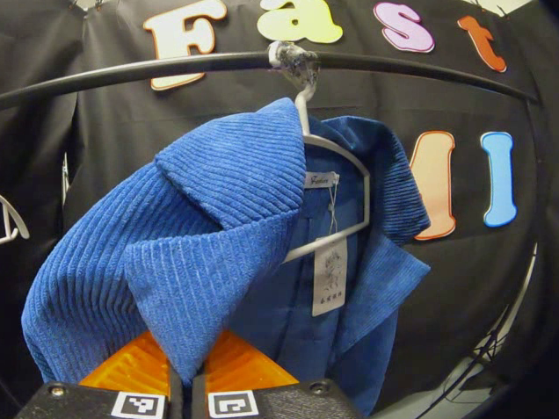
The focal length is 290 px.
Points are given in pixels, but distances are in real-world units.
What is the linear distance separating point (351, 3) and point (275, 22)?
288 millimetres

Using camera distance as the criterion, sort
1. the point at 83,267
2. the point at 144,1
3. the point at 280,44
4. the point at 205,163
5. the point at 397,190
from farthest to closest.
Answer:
the point at 144,1, the point at 397,190, the point at 280,44, the point at 205,163, the point at 83,267

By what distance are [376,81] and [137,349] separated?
2.550 ft

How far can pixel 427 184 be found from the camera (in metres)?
0.641

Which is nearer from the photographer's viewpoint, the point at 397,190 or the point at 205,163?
the point at 205,163

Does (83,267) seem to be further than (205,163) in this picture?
No

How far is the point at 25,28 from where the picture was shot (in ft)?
1.106

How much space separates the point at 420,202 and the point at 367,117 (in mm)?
489

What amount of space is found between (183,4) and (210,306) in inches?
38.20

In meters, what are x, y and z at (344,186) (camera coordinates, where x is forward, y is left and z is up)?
(0.273, -0.066, 0.024)

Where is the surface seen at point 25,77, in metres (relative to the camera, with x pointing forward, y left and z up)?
(0.388, 0.571, 0.362)

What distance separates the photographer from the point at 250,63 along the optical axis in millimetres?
189

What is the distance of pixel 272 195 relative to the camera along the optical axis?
4.67 inches

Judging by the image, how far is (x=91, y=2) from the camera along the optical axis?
0.596 m

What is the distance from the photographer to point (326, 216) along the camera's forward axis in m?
0.258

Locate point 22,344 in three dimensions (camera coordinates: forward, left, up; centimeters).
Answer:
(42.1, 61.4, -44.3)

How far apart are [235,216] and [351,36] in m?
0.803

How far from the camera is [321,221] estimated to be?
25.2cm

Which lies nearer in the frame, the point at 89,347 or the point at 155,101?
the point at 89,347

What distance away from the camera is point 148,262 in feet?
0.308

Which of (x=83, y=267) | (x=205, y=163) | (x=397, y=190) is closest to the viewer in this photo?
(x=83, y=267)

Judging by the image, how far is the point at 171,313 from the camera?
0.300ft

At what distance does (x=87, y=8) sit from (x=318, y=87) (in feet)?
2.936
